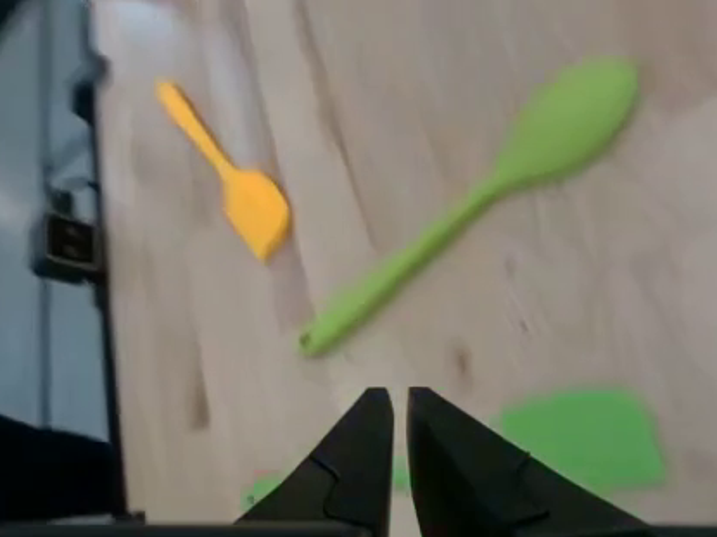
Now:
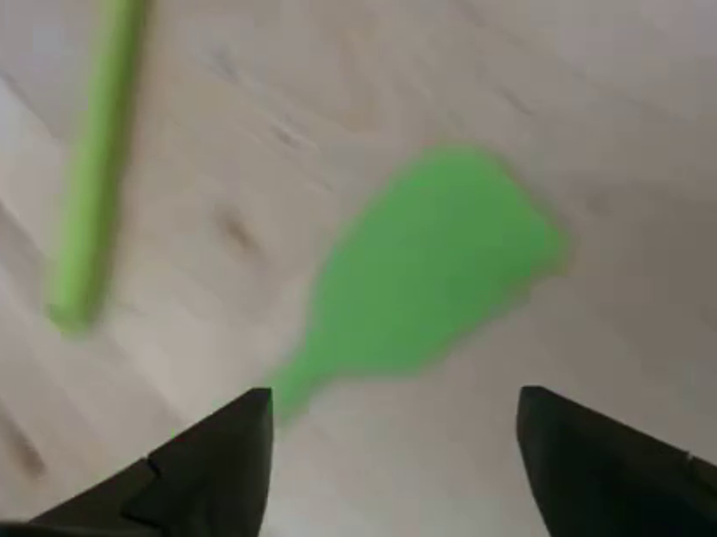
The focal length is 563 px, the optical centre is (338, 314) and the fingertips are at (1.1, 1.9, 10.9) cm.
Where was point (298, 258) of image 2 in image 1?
[493, 398]
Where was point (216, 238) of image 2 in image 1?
[443, 356]
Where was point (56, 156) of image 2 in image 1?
[363, 251]
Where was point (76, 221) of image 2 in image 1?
[360, 297]
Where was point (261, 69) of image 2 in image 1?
[531, 282]
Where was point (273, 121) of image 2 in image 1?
[522, 315]
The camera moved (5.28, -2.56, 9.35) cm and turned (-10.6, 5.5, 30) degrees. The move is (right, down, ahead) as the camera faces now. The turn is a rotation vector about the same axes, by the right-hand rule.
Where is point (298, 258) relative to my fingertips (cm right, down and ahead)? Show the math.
Match in image 1: (493, 398)
Lens distortion: small
Without the rotation = (493, 398) rotated by (10.6, -5.5, -30) degrees = (433, 224)
Disparity in x = 433 - 298 = 135 px
Pixels from centre = 433 - 338 = 95 px
Depth = (focal length * move right - pixels from centre * move ahead) / disparity = (563 * 5.28 - 95 * 9.35) / 135 = (2972.64 - 888.25) / 135 = 2084.39 / 135 = 15.4 cm
Right of the camera = (x - centre x) * depth / focal length = (298 - 338) * 15.4 / 563 = -1.1 cm
Down from the camera = (y - centre y) * depth / focal length = (258 - 314) * 15.4 / 563 = -1.5 cm
Offset = (right, down, depth) - fingertips = (-1.1, -1.5, 15.4) - (1.1, 1.9, 10.9) = (-2.2, -3.4, 4.5) cm
Would closing now pinch that exact spot? no
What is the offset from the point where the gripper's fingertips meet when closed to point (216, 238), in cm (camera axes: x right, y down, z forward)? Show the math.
Match in image 1: (443, 356)
Lens distortion: small
Without the rotation = (443, 356) rotated by (10.6, -5.5, -30) degrees = (371, 212)
Disparity in x = 371 - 216 = 155 px
Pixels from centre = 371 - 338 = 33 px
Depth = (focal length * move right - pixels from centre * move ahead) / disparity = (563 * 5.28 - 33 * 9.35) / 155 = (2972.64 - 308.55) / 155 = 2664.09 / 155 = 17.2 cm
Right of the camera = (x - centre x) * depth / focal length = (216 - 338) * 17.2 / 563 = -3.7 cm
Down from the camera = (y - centre y) * depth / focal length = (238 - 314) * 17.2 / 563 = -2.3 cm
Offset = (right, down, depth) - fingertips = (-3.7, -2.3, 17.2) - (1.1, 1.9, 10.9) = (-4.8, -4.2, 6.3) cm
Would closing now pinch that exact spot? no
